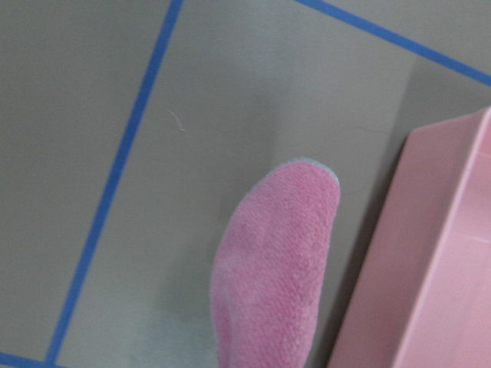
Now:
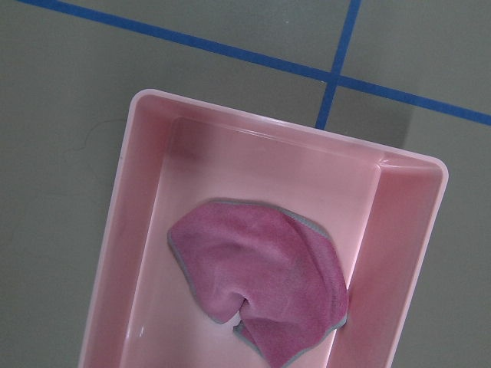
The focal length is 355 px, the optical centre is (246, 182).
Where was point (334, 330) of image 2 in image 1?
out of view
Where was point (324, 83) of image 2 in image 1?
out of view
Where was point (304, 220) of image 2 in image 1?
out of view
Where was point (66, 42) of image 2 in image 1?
[315, 40]
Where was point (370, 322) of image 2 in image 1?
out of view
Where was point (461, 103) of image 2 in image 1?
out of view
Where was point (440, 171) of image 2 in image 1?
out of view
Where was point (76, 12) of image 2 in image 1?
[329, 11]
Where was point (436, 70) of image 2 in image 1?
out of view
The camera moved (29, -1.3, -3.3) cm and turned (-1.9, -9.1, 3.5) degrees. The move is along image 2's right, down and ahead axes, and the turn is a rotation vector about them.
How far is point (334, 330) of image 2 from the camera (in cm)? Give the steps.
Same point in image 1: out of view, so can't triangulate
Estimated depth ≈ 38.8 cm
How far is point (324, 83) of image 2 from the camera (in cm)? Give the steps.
Same point in image 1: out of view, so can't triangulate
Estimated depth ≈ 36.0 cm
